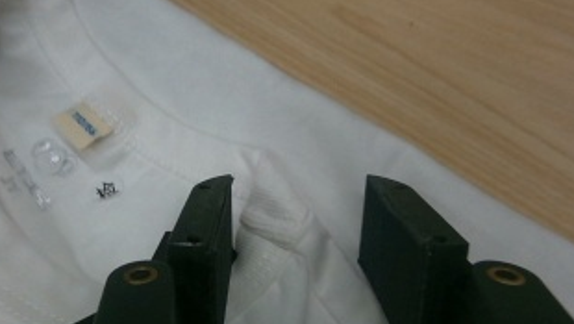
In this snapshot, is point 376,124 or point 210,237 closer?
point 210,237

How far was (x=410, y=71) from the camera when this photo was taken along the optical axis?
0.145 meters

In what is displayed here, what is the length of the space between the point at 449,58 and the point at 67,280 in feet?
0.455

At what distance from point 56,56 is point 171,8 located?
0.144 feet

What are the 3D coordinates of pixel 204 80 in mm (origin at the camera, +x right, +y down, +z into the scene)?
(-25, -25, 122)

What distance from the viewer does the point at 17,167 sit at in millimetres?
102

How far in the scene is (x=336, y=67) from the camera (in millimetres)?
146

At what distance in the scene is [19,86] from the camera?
0.392ft

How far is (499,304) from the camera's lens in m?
0.060

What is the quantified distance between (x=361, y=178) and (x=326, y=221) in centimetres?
1.4

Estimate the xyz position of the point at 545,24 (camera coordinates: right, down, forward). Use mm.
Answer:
(95, -50, 155)

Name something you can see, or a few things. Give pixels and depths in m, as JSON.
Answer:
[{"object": "small beige neck label", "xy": [87, 124], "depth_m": 0.109}]

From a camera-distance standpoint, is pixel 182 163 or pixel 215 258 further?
pixel 182 163

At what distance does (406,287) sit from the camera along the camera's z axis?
0.073 meters

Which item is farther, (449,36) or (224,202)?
(449,36)

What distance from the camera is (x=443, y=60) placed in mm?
148

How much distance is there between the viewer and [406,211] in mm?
78

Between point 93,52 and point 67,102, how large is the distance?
24 millimetres
